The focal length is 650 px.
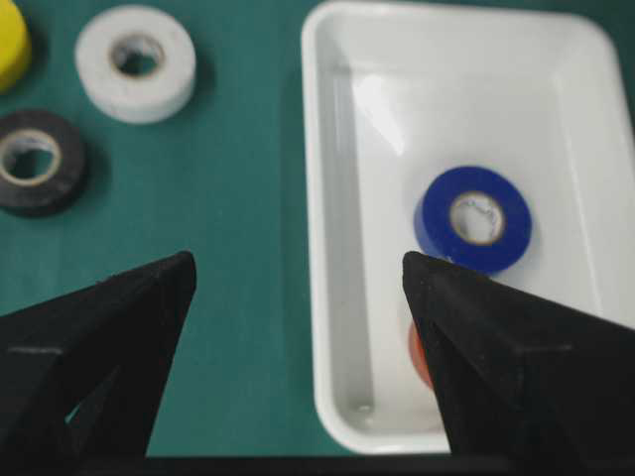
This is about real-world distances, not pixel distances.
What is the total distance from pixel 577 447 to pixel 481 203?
1.162 ft

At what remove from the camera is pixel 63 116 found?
415mm

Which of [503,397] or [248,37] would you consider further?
[248,37]

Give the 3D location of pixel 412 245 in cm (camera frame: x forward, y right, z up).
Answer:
(42.3, 6.5, 0.2)

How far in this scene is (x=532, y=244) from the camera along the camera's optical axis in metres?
0.436

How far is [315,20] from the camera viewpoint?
419 millimetres

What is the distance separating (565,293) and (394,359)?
0.128 metres

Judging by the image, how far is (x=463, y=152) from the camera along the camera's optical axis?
45.1 cm

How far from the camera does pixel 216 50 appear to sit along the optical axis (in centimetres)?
44.7

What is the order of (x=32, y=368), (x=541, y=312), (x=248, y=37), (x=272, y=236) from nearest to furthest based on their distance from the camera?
1. (x=32, y=368)
2. (x=541, y=312)
3. (x=272, y=236)
4. (x=248, y=37)

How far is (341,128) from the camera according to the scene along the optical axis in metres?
0.439

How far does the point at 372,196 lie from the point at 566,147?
6.00 inches

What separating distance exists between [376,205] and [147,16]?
19.7cm

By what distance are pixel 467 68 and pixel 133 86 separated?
0.236 m

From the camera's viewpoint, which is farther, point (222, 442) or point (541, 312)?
point (222, 442)

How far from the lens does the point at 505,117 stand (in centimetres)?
46.5

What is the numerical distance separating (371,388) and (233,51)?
247 millimetres

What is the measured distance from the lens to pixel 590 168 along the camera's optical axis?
450 millimetres

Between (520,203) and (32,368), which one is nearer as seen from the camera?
(32,368)

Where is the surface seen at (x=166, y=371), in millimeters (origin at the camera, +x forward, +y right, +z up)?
(135, -31, -26)

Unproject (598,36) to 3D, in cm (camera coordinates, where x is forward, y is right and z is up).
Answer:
(44.9, 19.9, 14.9)

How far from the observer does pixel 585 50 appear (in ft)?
1.496

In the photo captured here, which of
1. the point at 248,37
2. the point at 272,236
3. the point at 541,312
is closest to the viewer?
the point at 541,312
